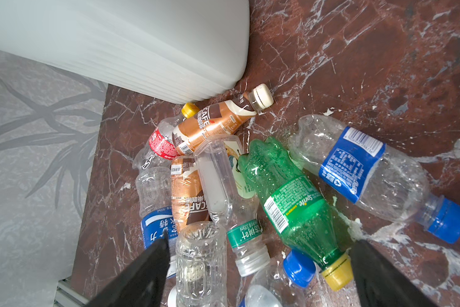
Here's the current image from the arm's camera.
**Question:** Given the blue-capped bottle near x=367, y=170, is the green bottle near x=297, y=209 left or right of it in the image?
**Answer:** left

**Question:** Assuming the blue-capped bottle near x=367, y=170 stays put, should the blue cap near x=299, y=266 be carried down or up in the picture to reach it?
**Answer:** up

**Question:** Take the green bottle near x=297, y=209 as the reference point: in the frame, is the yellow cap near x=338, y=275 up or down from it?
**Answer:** down

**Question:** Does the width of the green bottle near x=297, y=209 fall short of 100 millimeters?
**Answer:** yes

